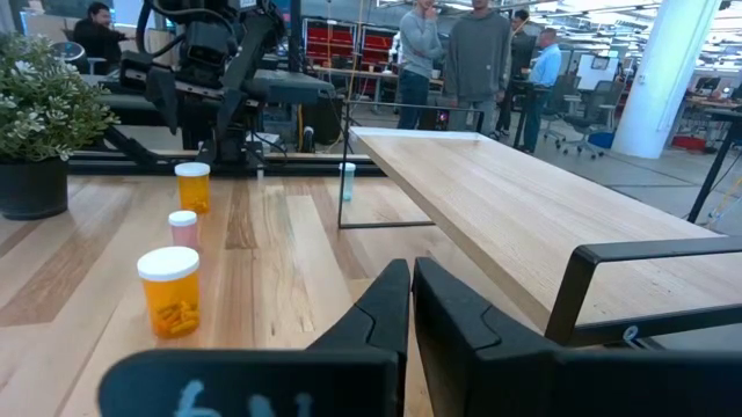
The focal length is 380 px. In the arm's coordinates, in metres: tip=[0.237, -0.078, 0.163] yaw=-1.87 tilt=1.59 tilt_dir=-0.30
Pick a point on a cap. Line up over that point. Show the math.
Cap: pixel (168, 264)
Where the gripper would land: below the picture
Offset right in the picture ≈ -0.166 m
Offset up in the picture ≈ 0.171 m
Picture right, in the arm's axes = (cos(yaw), sin(yaw)) = (cos(-1.87), sin(-1.87)) = (-0.295, -0.956)
Picture up, in the arm's axes = (-sin(yaw), cos(yaw)) = (0.956, -0.295)
Move = offset right · picture right + offset up · picture up = -0.166 · (-0.295, -0.956) + 0.171 · (0.956, -0.295) = (0.212, 0.108) m
New position = tip + move = (0.237, -0.078) + (0.212, 0.108) = (0.449, 0.030) m
Distance to move = √(0.212² + 0.108²) = 0.238 m
Lined up to begin with (within 0.02 m)? 0.238 ≥ 0.02, so no
